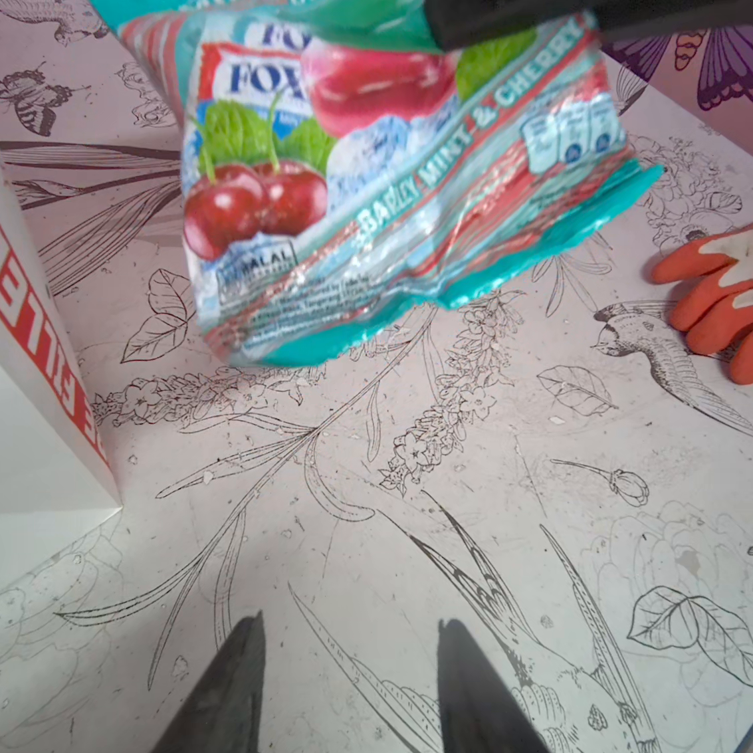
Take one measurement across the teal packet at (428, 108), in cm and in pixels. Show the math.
Physical span ≈ 9.8 cm
Edges: (183, 189), (599, 53)
Span in pixels = √((599 − 183)² + (189 − 53)²) = 438 px
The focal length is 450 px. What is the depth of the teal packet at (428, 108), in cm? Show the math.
Depth = focal length × physical span ÷ span in pixels = 450 × 9.8 ÷ 438 = 10.1 cm
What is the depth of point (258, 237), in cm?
10.2
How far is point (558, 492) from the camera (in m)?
0.242
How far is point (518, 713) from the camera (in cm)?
6.9
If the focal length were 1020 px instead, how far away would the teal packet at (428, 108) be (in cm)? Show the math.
Depth = focal length × physical span ÷ span in pixels = 1020 × 9.8 ÷ 438 = 22.8 cm
